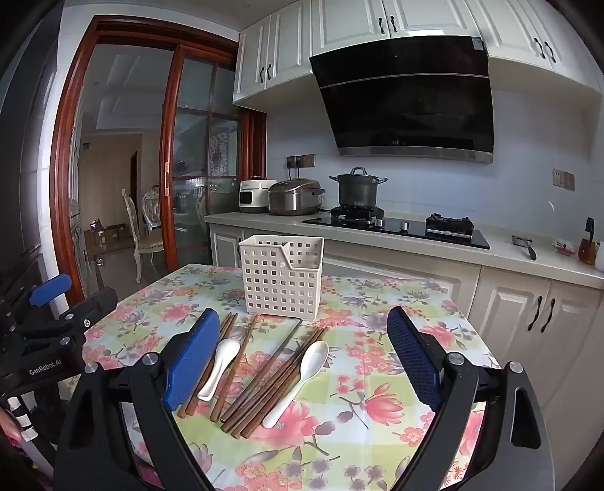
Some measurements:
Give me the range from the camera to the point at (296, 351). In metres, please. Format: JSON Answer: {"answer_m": 0.341}
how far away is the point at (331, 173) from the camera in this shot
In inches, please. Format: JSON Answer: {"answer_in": 58.8}
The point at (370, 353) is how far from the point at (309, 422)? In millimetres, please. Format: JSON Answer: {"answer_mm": 162}
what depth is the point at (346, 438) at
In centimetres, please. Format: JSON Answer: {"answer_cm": 18.9}
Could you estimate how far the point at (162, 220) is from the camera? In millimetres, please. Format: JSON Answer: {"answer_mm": 1333}
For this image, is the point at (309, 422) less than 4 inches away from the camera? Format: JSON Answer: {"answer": false}
